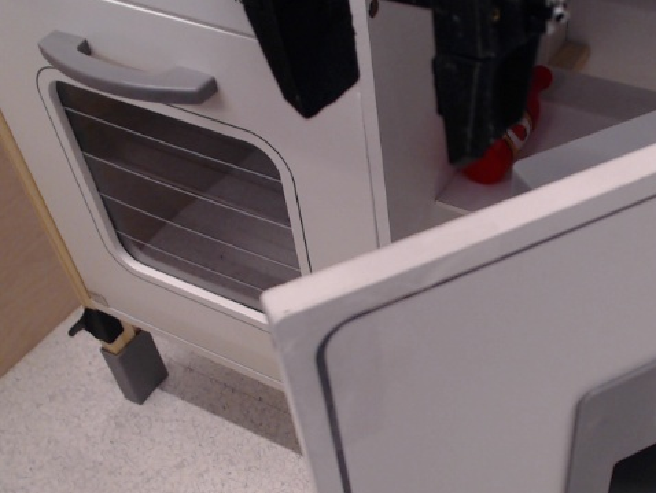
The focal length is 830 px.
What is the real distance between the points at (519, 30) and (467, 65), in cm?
1.4
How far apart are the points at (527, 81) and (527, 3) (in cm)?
3.4
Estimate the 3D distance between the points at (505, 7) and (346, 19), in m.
0.073
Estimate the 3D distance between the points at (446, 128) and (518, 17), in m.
0.035
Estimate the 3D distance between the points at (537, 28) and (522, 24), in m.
0.004
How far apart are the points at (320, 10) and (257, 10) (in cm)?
1.8
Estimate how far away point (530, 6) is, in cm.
18.0
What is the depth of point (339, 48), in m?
0.245
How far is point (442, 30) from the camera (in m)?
0.187
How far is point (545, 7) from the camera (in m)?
0.182
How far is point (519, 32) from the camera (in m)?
0.195
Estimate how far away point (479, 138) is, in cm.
20.6
